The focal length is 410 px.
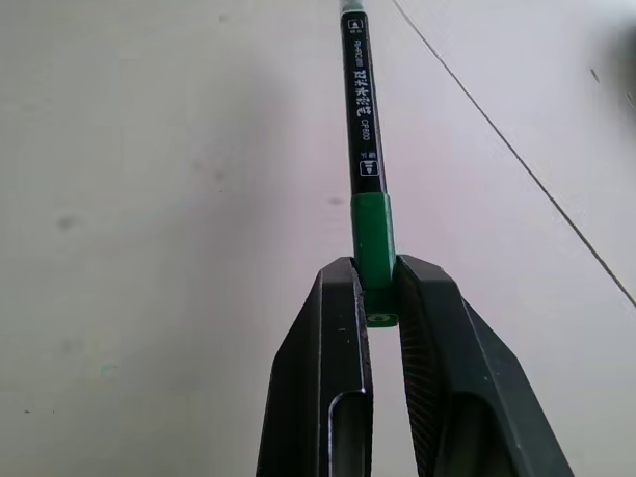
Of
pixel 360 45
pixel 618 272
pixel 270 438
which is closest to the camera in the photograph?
pixel 270 438

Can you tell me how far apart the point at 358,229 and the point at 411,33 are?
0.573 ft

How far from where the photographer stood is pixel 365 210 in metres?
0.10

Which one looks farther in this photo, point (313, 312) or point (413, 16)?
point (413, 16)

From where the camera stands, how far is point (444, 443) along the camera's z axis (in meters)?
0.06

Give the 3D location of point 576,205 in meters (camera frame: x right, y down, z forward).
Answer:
(0.124, -0.016, 0.197)

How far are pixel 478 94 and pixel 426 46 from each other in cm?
3.9

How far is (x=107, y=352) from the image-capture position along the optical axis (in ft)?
0.38

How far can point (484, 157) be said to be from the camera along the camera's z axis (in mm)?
195

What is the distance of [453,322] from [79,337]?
105mm

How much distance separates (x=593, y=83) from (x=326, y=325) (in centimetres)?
28.2

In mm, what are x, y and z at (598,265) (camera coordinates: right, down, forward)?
(126, 12, 183)

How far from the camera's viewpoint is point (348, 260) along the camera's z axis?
0.10 meters

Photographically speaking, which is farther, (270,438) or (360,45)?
(360,45)

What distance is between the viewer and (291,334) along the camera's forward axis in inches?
2.78

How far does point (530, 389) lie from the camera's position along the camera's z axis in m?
0.06

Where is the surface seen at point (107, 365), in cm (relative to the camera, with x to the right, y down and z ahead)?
(-6.0, 3.6, 11.4)

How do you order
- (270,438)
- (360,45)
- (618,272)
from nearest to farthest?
(270,438), (360,45), (618,272)

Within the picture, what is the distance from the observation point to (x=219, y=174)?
15.3cm

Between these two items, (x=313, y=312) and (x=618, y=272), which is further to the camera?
(x=618, y=272)

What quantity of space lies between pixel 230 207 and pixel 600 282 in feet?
0.53

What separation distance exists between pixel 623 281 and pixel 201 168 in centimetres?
18.7

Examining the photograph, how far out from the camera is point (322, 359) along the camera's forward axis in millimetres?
61
